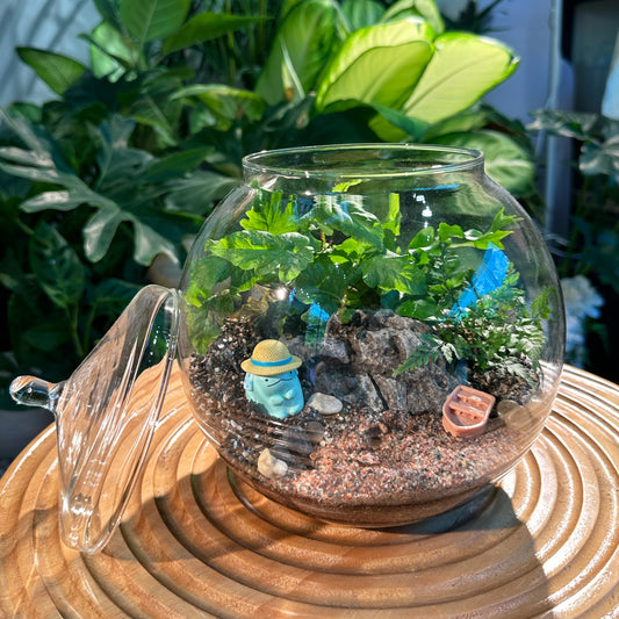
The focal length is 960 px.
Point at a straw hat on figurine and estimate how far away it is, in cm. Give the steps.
Pixel: (271, 359)
Edges: (240, 364), (297, 357)
Apparent size = √((297 − 240)² + (364 − 357)²) = 57 px
Physical size ≈ 2.9 cm
Distance from the camera = focal length × physical size / apparent size = 960 × 2.9 / 57 = 48.8 cm
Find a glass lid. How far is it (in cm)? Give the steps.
Pixel: (108, 416)
Edges: (66, 544), (150, 286)
Apparent size = √((150 − 66)² + (544 − 286)²) = 271 px
Physical size ≈ 14.6 cm
Distance from the camera = focal length × physical size / apparent size = 960 × 14.6 / 271 = 51.7 cm
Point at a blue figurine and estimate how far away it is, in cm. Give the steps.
Pixel: (273, 379)
Edges: (261, 342), (285, 417)
Apparent size = √((285 − 261)² + (417 − 342)²) = 79 px
Physical size ≈ 4.0 cm
Distance from the camera = focal length × physical size / apparent size = 960 × 4.0 / 79 = 48.6 cm
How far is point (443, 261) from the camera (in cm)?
49.3
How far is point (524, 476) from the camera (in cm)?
59.8
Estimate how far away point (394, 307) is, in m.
0.48
